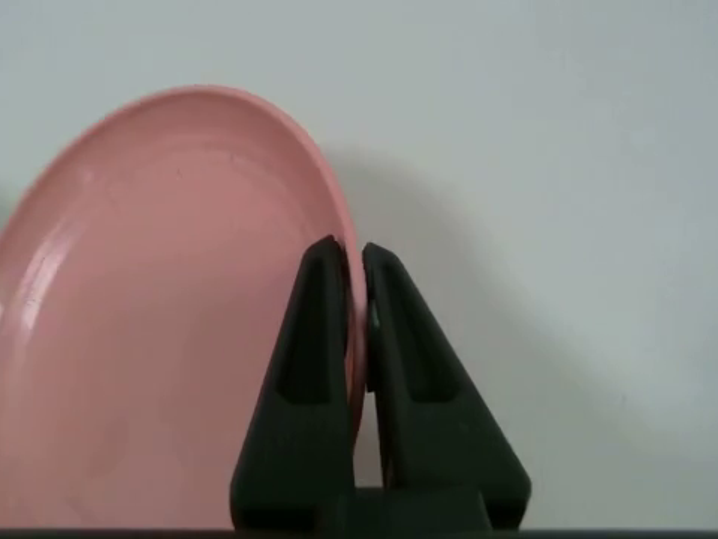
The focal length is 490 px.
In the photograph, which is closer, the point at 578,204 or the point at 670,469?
the point at 670,469

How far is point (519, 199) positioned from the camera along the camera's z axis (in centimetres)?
17.5

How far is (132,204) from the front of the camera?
172 mm

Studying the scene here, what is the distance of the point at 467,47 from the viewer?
21.2 centimetres

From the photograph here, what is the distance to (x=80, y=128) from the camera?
23.3 cm

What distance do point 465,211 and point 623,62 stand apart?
0.089 m

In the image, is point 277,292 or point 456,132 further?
point 456,132

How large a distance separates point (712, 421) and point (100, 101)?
279 mm

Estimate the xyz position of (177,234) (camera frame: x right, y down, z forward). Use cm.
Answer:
(-6.3, -1.2, 16.4)

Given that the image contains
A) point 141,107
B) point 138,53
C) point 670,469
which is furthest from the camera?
point 138,53

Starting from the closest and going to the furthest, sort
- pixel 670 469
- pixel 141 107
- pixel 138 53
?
pixel 670 469, pixel 141 107, pixel 138 53

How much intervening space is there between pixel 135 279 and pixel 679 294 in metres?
0.174

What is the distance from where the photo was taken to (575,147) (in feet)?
0.594

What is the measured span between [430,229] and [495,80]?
7.4 cm

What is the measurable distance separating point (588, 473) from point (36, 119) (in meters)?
0.289

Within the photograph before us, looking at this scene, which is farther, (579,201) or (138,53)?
(138,53)

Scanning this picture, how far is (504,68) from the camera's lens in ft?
0.667

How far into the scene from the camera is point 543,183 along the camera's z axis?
0.177 meters

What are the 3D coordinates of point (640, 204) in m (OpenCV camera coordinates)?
(0.092, -0.021, 0.167)

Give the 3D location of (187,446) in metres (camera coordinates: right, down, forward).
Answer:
(-0.053, 0.055, 0.146)

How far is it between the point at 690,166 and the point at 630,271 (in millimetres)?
45

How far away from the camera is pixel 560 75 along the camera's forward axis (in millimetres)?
197

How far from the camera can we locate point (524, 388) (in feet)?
0.481
